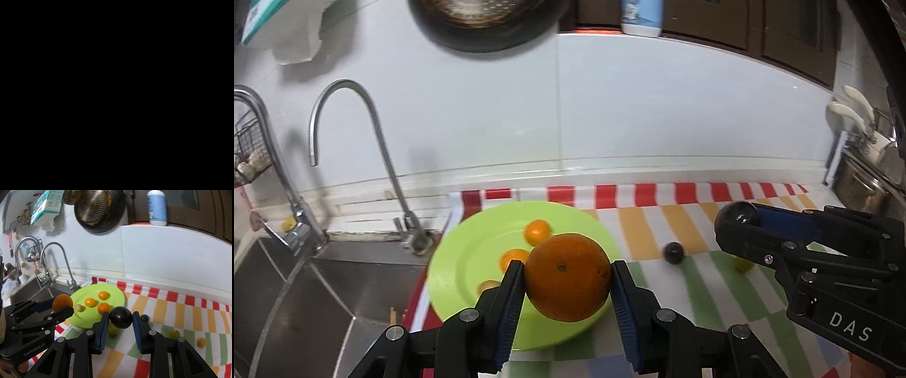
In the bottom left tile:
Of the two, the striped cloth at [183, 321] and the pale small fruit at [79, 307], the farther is the pale small fruit.
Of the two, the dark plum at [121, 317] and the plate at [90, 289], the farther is the plate.
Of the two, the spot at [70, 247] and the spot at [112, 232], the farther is the spot at [70, 247].
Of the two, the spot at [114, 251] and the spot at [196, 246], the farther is the spot at [114, 251].
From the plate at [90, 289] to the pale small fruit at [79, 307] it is 0.114 m.
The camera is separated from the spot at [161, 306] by 0.300 m.
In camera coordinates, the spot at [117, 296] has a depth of 0.350 m.
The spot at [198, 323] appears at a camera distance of 0.208 m.
